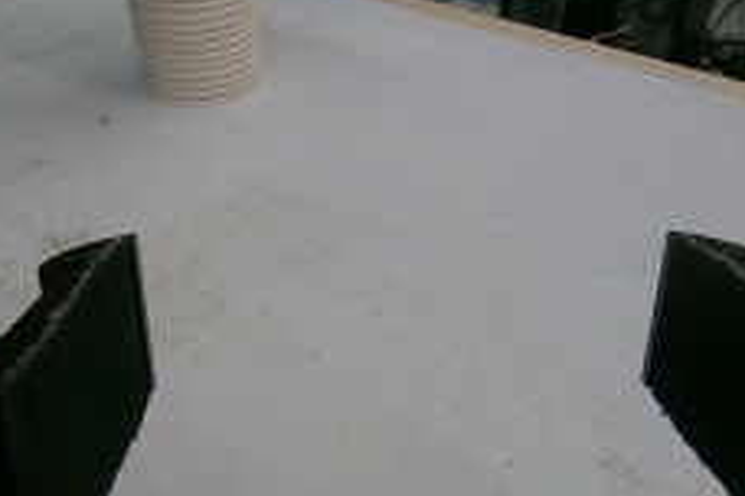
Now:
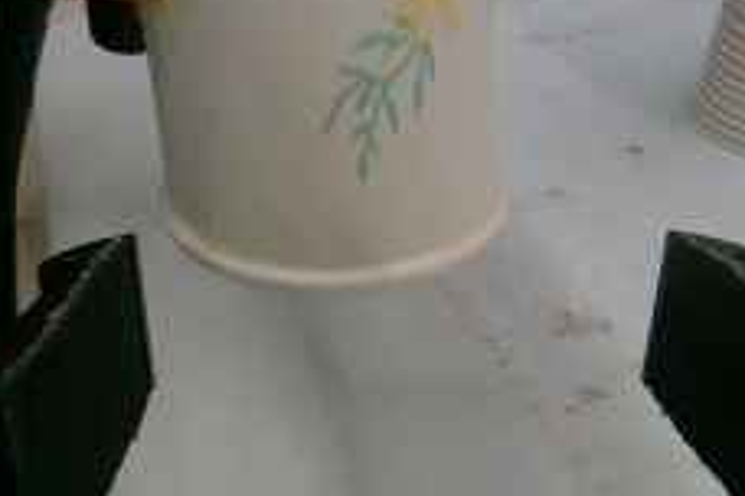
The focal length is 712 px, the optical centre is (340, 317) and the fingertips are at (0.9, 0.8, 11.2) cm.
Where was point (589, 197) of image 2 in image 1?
[68, 158]
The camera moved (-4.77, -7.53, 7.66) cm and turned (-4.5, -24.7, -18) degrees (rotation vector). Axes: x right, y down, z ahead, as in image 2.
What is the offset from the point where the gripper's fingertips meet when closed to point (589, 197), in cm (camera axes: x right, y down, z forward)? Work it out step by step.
Same point in image 1: (68, 158)
Lens distortion: small
Corrected for the turn = (68, 158) rotated by (4.5, 24.7, 18) degrees = (449, 80)
Shift in x = 449 - 589 = -140 px
Pixels from centre = 449 - 340 = 109 px
Depth = (focal length · move right - pixels from centre · move ahead) / shift = (712 · (-4.77) - 109 · 7.66) / (-140) = (-3396.24 - 834.94) / (-140) = -4231.18 / (-140) = 30.2 cm
Right of the camera = (x - centre x) · depth / focal length = (589 - 340) · 30.2 / 712 = 10.6 cm
Down from the camera = (y - centre y) · depth / focal length = (197 - 317) · 30.2 / 712 = -5.1 cm
Offset = (right, down, depth) - fingertips = (10.6, -5.1, 30.2) - (0.9, 0.8, 11.2) = (9.7, -5.9, 19.0) cm
If I closed now, would that point be between the fingertips? no
